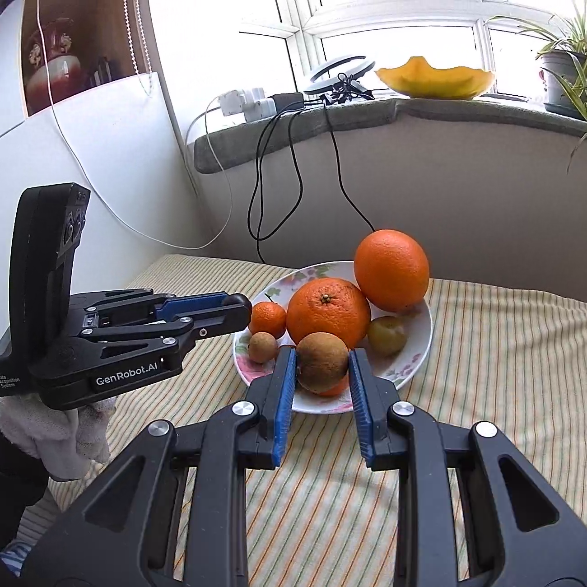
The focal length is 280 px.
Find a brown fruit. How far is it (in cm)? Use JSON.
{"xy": [323, 353], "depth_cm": 11.6}
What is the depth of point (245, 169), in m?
0.48
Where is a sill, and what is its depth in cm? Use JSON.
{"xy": [235, 143], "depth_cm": 45.3}
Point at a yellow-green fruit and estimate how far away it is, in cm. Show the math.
Position in the image: (385, 333)
Edge pixels: (381, 317), (392, 354)
Span in pixels = sqrt((392 - 381)**2 + (354 - 317)**2) = 39 px
Physical span ~ 3.1 cm
Depth = focal length * physical span / span in pixels = 280 * 3.1 / 39 = 22.3 cm
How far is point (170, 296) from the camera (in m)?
0.18
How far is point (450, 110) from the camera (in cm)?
28.7
